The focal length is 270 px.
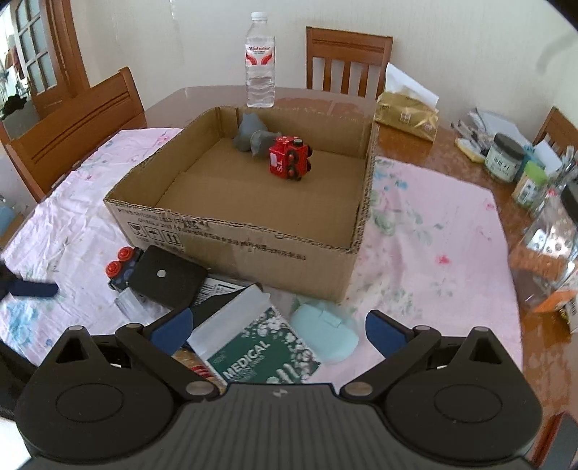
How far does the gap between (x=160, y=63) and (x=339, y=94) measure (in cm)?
128.5

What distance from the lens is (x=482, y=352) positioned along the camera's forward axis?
0.223 ft

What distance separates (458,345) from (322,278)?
13.7 cm

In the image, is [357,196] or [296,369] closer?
[296,369]

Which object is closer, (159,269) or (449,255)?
(159,269)

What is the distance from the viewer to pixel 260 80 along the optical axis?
47.2 centimetres

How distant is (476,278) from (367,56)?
1.101 metres

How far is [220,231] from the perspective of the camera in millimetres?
204

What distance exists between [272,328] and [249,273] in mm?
76

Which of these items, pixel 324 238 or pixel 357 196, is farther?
pixel 357 196

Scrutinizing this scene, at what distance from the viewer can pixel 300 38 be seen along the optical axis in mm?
967

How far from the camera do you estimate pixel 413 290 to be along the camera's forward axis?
244mm

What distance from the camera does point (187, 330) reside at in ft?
0.398

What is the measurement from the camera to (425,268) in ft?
0.853

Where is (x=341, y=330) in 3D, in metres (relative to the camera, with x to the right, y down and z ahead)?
(0.049, 0.064, 0.202)

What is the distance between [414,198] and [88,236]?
44.9 centimetres

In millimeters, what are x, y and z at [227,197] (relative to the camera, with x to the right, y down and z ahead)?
(-62, -61, 311)

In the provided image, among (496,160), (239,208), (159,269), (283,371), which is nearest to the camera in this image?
(283,371)

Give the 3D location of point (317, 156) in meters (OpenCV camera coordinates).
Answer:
(0.055, -0.133, 0.373)

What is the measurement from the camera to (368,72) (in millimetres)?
971

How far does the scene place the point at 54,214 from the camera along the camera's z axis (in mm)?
332

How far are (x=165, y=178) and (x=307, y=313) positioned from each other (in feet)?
0.805

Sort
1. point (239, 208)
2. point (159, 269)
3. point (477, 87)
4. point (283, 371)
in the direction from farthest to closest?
point (477, 87) > point (239, 208) > point (159, 269) > point (283, 371)
